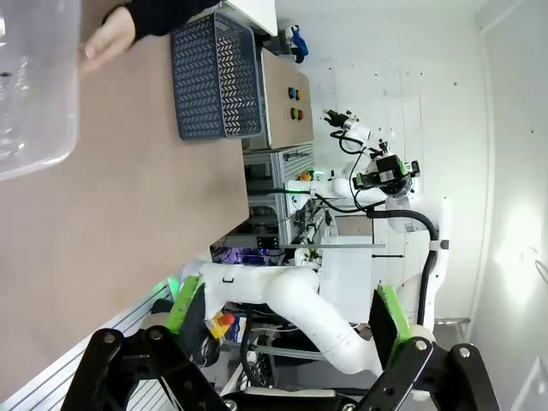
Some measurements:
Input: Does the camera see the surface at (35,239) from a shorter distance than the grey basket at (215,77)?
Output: yep
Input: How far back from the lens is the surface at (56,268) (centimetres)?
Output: The camera is 38.7 centimetres from the surface at (56,268).
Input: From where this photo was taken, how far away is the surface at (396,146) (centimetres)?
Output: It's roughly 298.8 centimetres from the lens.
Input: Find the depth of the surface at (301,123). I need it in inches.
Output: Roughly 98.2 inches from the viewpoint.
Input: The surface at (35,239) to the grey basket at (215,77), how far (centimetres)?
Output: Estimated: 47.0 centimetres.
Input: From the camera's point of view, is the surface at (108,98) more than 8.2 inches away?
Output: yep
